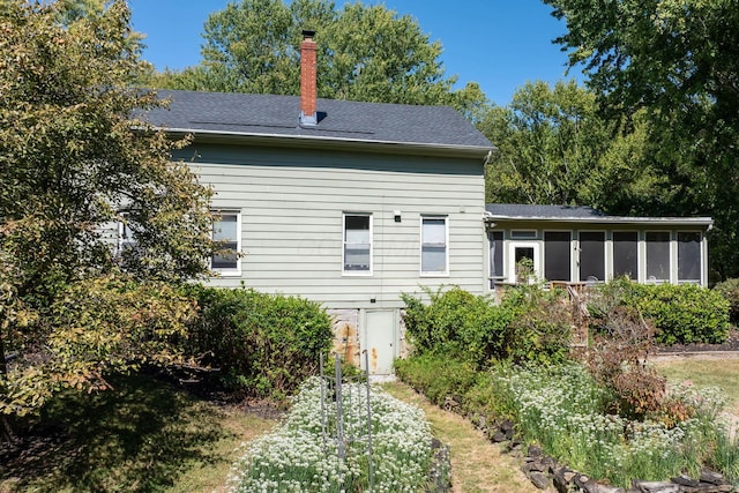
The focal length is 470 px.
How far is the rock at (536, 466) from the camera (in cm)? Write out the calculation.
Edges: (521, 464), (548, 467)
True size ≈ 32.5 cm
Apparent size = sqrt((548 - 521)^2 + (467 - 464)^2) = 27 px
Distance from the camera = focal length * true size / apparent size = 470 * 32.5 / 27 = 565.7 cm
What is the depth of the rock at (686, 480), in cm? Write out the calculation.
Edges: (670, 478), (699, 484)
True size ≈ 29.8 cm
Apparent size = sqrt((699 - 670)^2 + (484 - 478)^2) = 30 px
Distance from the camera = focal length * true size / apparent size = 470 * 29.8 / 30 = 466.9 cm
